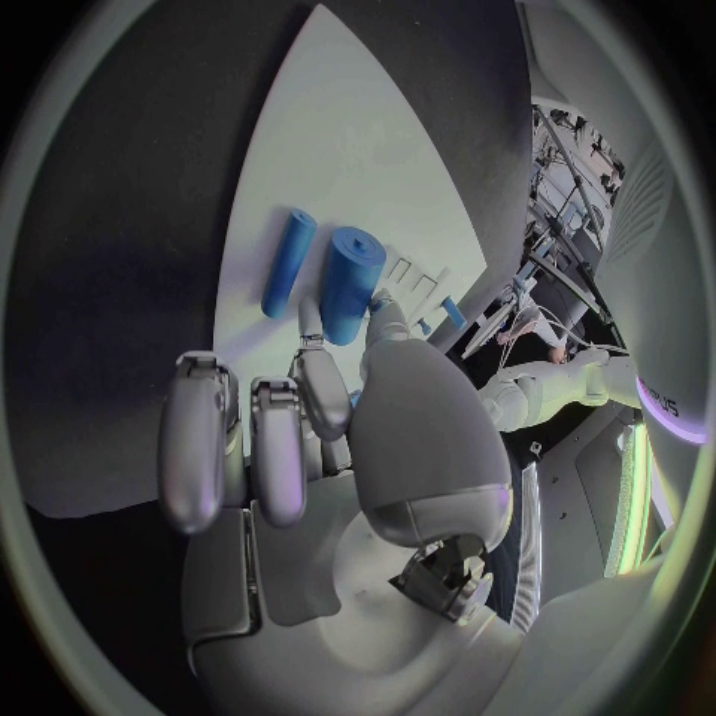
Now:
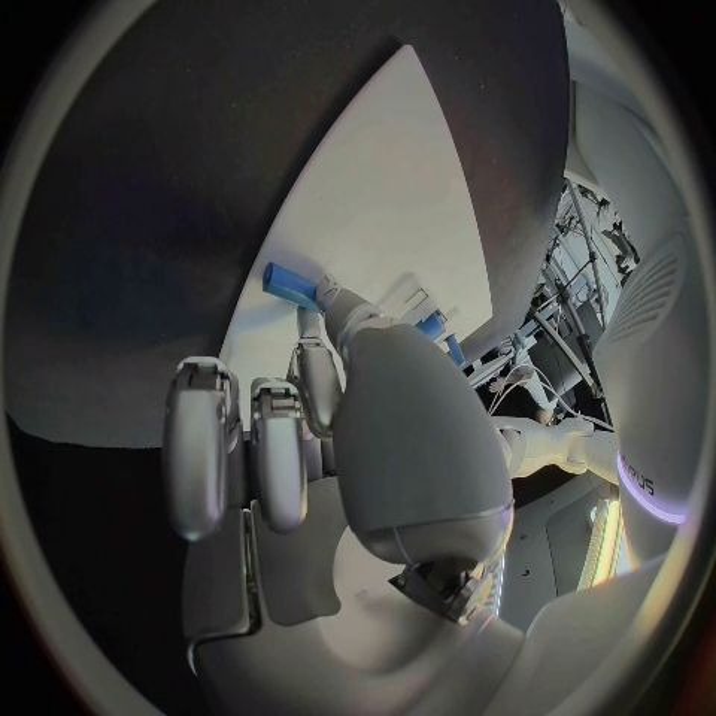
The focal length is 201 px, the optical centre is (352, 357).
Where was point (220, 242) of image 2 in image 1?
[179, 279]
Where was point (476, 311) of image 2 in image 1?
[468, 266]
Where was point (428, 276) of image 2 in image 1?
[408, 243]
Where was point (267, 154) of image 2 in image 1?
[201, 174]
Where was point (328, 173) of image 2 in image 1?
[269, 169]
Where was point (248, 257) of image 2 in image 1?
[211, 284]
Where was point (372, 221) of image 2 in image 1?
[330, 203]
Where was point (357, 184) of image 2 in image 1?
[303, 169]
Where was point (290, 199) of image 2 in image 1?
[235, 210]
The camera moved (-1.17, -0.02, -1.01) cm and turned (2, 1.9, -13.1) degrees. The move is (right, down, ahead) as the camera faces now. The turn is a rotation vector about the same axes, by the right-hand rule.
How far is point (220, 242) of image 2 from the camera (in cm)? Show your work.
Match in image 1: (179, 279)
Lens distortion: too large to triangulate
Estimated depth ~ 8.5 cm
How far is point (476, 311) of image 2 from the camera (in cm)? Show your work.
Match in image 1: (468, 266)
Lens distortion: too large to triangulate
Estimated depth ~ 27.3 cm
